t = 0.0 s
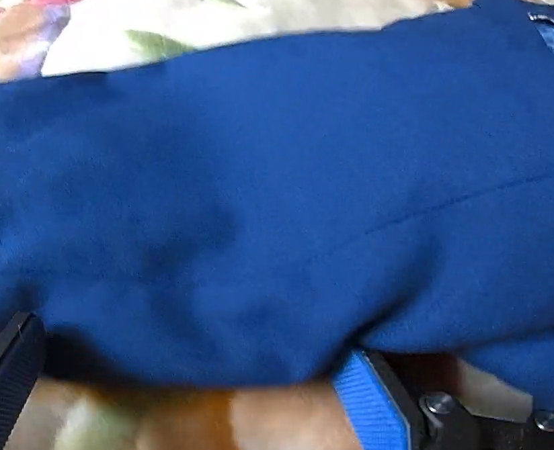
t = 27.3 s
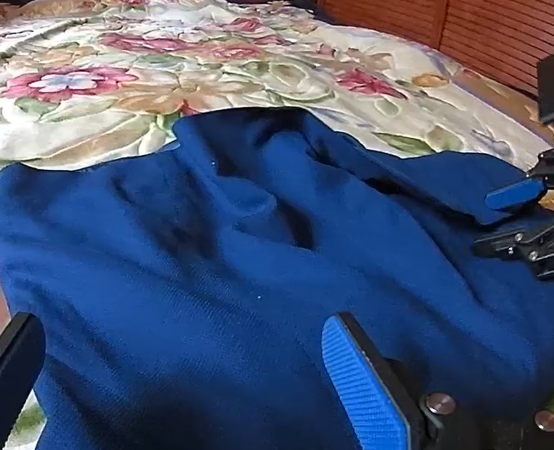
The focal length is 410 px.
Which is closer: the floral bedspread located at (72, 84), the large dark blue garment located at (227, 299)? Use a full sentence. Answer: Of the large dark blue garment located at (227, 299) and the floral bedspread located at (72, 84), the one nearer the lens is the large dark blue garment.
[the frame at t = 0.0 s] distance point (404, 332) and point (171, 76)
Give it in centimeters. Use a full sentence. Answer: The distance of point (404, 332) from point (171, 76) is about 11.9 centimetres.
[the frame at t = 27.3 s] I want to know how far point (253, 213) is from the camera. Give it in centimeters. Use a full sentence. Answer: The z-distance from the camera to point (253, 213) is 25.8 centimetres.
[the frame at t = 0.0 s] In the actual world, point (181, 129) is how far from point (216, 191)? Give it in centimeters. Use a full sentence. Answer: Measured in 3D, the distance from point (181, 129) to point (216, 191) is 2.7 centimetres.
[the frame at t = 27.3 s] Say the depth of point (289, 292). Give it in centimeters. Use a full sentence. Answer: By my estimate, point (289, 292) is 20.6 centimetres from the camera.
